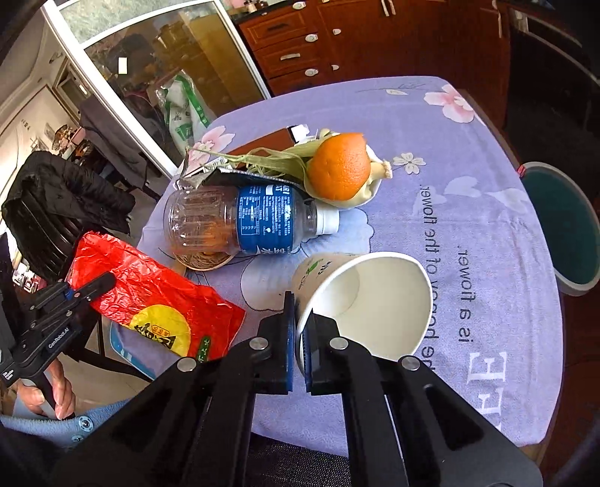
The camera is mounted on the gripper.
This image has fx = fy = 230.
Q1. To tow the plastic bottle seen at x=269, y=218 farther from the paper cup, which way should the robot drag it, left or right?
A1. left

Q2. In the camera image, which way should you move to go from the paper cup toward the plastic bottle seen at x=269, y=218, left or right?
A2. left

